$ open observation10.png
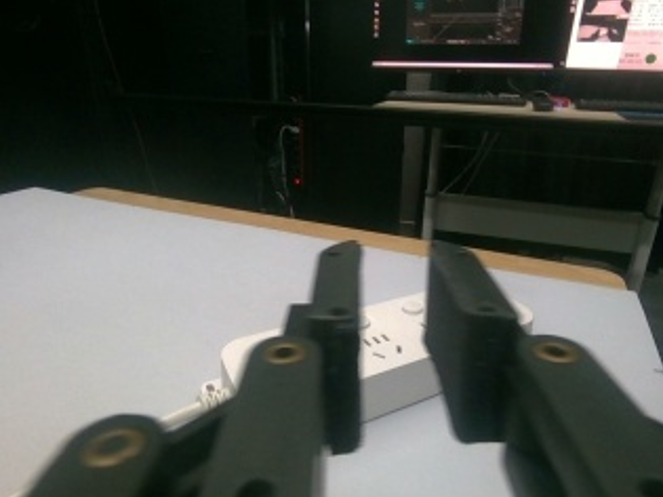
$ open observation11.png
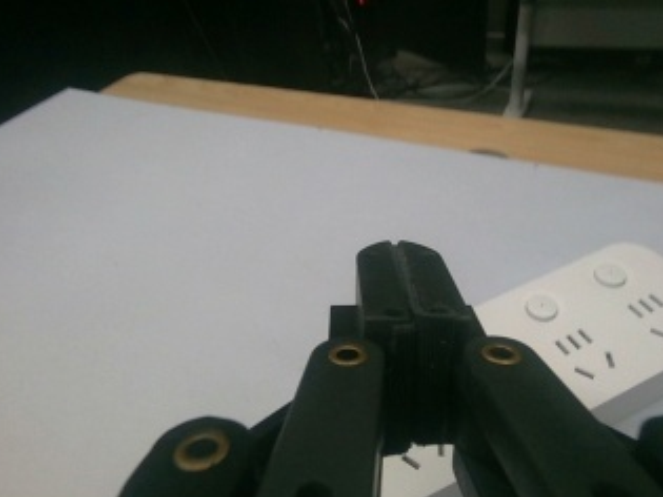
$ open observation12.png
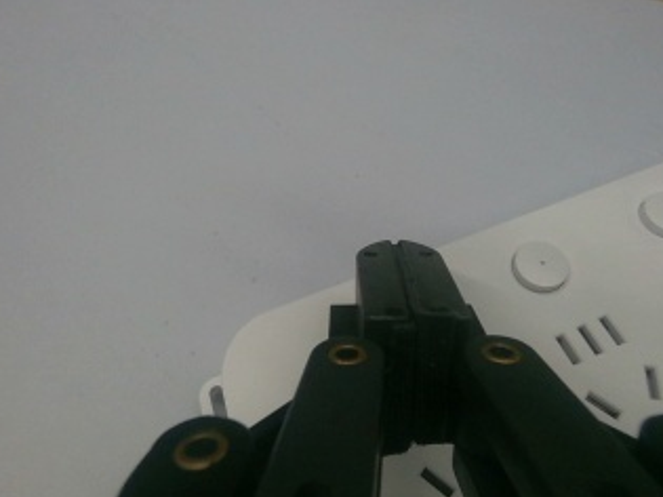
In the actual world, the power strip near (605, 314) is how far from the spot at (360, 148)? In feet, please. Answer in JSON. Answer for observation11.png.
{"value_ft": 0.8}
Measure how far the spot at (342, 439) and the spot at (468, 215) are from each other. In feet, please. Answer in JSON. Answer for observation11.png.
{"value_ft": 1.0}
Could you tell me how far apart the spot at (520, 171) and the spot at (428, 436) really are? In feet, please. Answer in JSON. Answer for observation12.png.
{"value_ft": 0.5}
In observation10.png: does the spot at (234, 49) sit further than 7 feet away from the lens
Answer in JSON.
{"value": false}
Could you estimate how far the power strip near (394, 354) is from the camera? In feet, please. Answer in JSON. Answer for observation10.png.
{"value_ft": 0.9}
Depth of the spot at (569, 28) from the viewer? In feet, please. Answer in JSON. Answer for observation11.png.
{"value_ft": 5.0}
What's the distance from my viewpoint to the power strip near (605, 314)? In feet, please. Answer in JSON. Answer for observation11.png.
{"value_ft": 0.7}
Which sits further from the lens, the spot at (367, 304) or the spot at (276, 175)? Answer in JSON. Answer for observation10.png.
{"value": "spot at (276, 175)"}
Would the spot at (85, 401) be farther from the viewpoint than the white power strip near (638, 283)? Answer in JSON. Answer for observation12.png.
{"value": true}
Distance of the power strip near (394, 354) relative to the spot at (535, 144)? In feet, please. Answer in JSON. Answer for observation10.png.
{"value_ft": 6.8}
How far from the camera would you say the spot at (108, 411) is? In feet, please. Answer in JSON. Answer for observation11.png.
{"value_ft": 0.8}
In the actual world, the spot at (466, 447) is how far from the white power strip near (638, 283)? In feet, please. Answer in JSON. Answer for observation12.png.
{"value_ft": 0.3}
